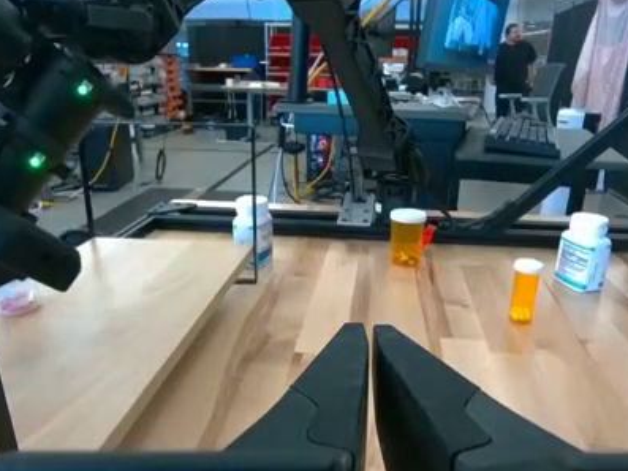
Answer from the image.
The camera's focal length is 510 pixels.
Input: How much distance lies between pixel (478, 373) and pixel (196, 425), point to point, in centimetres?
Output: 23.5 centimetres
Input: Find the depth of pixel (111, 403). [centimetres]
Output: 32.1 centimetres
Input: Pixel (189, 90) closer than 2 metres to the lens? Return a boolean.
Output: False
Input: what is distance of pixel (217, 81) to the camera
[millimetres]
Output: 3743 millimetres
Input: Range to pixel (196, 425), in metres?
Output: 0.370 metres
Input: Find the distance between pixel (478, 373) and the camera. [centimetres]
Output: 43.0 centimetres
